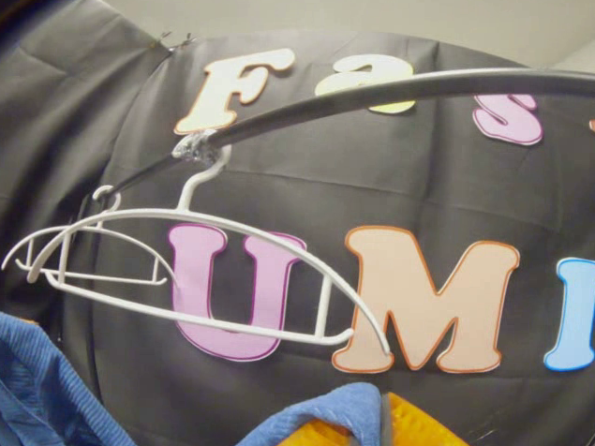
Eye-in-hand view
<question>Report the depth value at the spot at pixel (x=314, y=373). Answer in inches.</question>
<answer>Roughly 18.6 in.</answer>
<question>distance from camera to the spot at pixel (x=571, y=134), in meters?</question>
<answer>The camera is 0.522 m from the spot at pixel (x=571, y=134).</answer>
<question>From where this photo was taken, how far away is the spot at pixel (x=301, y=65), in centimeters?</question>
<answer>Depth: 70.1 cm.</answer>
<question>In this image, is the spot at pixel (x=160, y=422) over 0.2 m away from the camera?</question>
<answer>yes</answer>
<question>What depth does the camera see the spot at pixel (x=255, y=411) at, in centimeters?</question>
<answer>That's 47.5 cm.</answer>
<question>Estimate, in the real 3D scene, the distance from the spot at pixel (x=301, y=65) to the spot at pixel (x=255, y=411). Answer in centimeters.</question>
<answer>approx 91.5 cm</answer>
